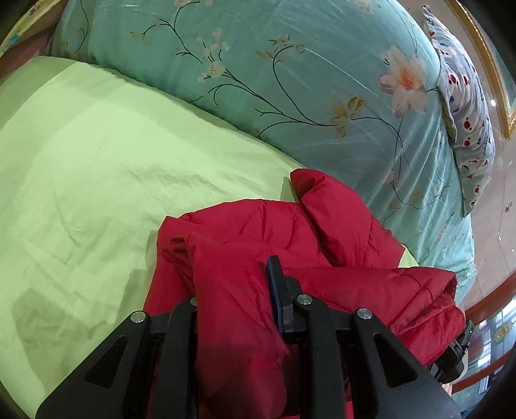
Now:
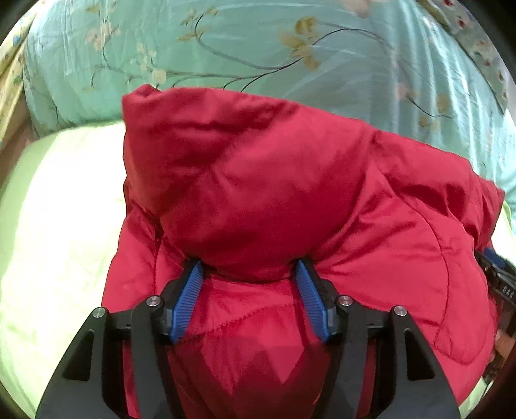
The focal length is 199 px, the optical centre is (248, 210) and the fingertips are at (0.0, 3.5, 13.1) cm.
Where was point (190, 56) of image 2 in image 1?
[256, 72]
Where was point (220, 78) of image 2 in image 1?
[267, 104]
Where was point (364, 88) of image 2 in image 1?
[363, 165]
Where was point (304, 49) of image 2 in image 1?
[343, 120]
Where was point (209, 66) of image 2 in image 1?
[265, 90]
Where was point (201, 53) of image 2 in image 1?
[266, 76]
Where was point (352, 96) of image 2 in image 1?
[350, 167]
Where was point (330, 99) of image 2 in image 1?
[333, 162]
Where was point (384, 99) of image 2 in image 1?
[373, 178]
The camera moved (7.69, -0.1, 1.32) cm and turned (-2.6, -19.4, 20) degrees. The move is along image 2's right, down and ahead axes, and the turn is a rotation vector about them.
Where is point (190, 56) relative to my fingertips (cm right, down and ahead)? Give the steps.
Match in image 1: (256, 72)
Lens distortion: too large to triangulate
Estimated depth ~ 16.4 cm
Right of the camera ~ -6.4 cm
Down from the camera ~ -17.1 cm
From the fingertips = (right, down, depth) - fingertips = (-6.4, -17.1, 16.4) - (0.0, 3.5, 13.1) = (-6.4, -20.6, 3.3) cm
If I closed now, would that point be between the fingertips? no
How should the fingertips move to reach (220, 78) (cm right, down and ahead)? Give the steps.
Match in image 1: (267, 104)
Lens distortion: large, but it has little effect on this depth
With the camera's turn undone = (267, 104) rotated by (2.6, 19.4, -20) degrees = (296, 73)
Disparity in x = 296 - 220 = 76 px
Pixels from centre = 296 - 248 = 48 px
Depth = (focal length * move right - pixels from centre * move ahead) / disparity = (199 * 7.69 - 48 * 1.32) / 76 = (1530.31 - 63.36) / 76 = 1466.95 / 76 = 19.3 cm
Right of the camera ~ -3.3 cm
Down from the camera ~ -15.5 cm
From the fingertips = (right, down, depth) - fingertips = (-3.3, -15.5, 19.3) - (0.0, 3.5, 13.1) = (-3.3, -19.0, 6.2) cm
If I closed now, would that point be between the fingertips? no
